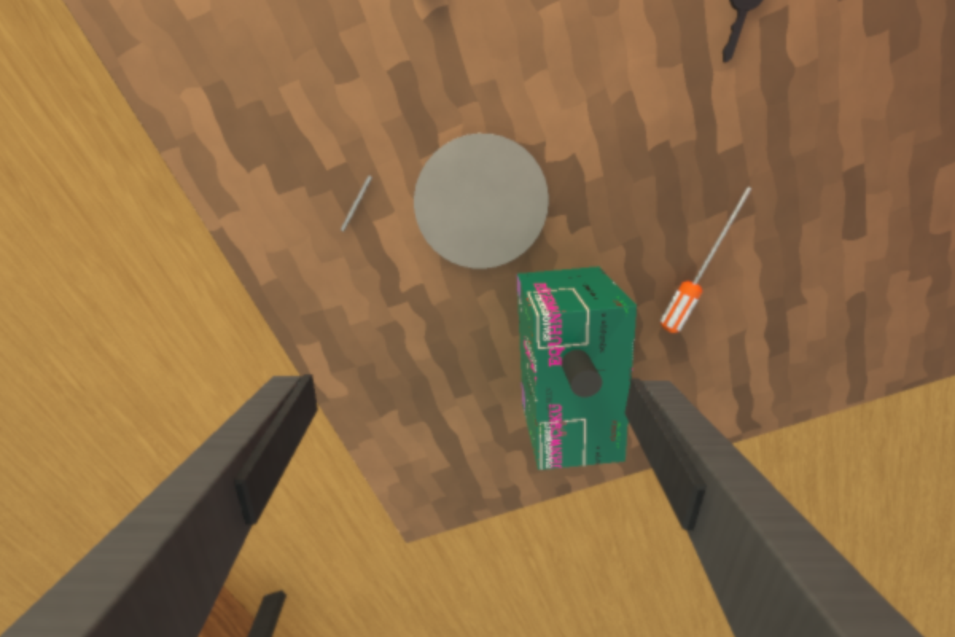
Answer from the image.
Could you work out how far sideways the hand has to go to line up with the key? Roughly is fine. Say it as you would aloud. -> Right by eighteen centimetres.
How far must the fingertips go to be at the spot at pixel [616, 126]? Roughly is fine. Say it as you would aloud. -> Twenty-eight centimetres.
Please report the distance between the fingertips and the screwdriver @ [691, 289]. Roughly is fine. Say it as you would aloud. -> Thirty-one centimetres.
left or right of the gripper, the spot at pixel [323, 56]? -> Left.
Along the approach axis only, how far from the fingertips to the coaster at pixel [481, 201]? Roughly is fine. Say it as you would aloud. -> Twenty-four centimetres.
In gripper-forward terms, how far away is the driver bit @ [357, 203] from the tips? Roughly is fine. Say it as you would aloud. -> Twenty-four centimetres.
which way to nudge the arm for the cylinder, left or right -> Right.
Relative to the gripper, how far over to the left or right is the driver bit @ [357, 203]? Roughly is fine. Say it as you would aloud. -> Left by nine centimetres.
